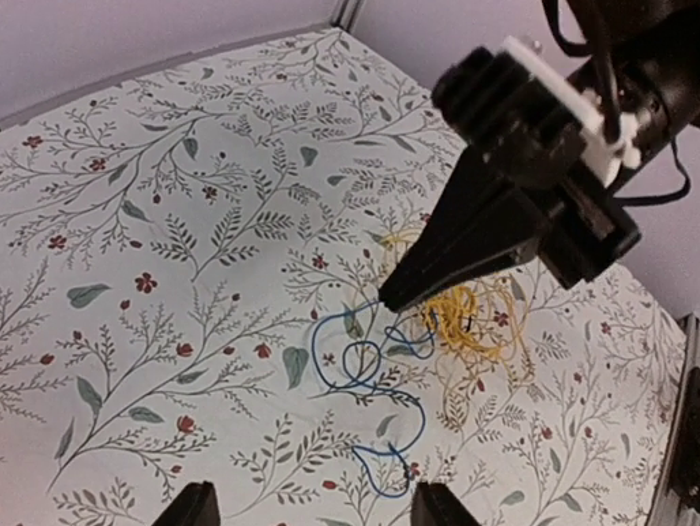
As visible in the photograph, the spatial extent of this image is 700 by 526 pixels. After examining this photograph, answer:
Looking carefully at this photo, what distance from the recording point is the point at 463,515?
0.077 m

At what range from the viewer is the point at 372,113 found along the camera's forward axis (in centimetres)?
54.6

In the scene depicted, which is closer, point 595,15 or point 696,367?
point 595,15

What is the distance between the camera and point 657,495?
36.9cm

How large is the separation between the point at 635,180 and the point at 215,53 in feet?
1.936

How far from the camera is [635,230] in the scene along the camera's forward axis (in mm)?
170

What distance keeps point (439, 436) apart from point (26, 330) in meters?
0.310

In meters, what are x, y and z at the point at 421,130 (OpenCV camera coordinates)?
(0.091, -0.166, 0.564)

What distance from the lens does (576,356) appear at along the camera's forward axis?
0.434 meters

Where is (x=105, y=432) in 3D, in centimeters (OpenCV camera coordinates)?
(-15.2, 10.7, 24.9)

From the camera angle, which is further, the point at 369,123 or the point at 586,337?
the point at 369,123

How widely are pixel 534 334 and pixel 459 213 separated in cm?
28.6

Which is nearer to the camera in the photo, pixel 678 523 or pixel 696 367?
pixel 678 523

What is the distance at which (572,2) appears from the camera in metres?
0.160

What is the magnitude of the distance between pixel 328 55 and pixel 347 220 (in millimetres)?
306

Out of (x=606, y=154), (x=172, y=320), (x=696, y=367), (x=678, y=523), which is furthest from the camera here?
(x=696, y=367)

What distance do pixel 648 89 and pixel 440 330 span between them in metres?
0.263

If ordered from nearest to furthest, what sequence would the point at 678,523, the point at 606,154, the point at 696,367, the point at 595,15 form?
the point at 595,15 → the point at 606,154 → the point at 678,523 → the point at 696,367

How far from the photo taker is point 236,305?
337 mm

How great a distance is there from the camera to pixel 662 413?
437mm

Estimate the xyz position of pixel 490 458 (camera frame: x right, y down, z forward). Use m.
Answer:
(0.114, 0.154, 0.336)

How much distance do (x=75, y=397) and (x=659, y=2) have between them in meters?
0.382

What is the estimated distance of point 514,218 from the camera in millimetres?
183
